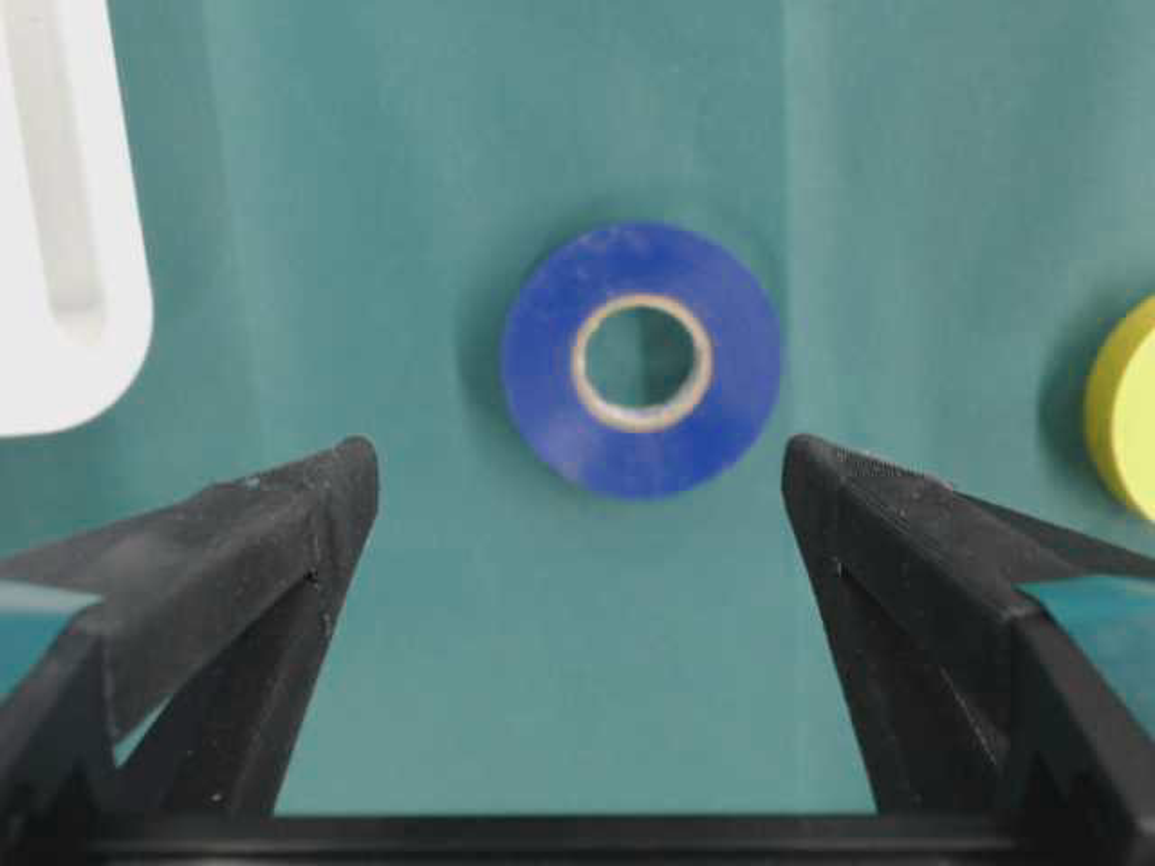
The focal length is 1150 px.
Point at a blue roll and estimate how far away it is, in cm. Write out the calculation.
Pixel: (646, 451)
Edges: (502, 360), (780, 360)
Span in the image = 780 - 502 = 278 px
Real span: about 7.5 cm
Distance from the camera = focal length * real span / span in the image = 1150 * 7.5 / 278 = 31.0 cm
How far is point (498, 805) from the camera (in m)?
0.351
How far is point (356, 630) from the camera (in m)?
0.340
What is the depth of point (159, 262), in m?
0.320
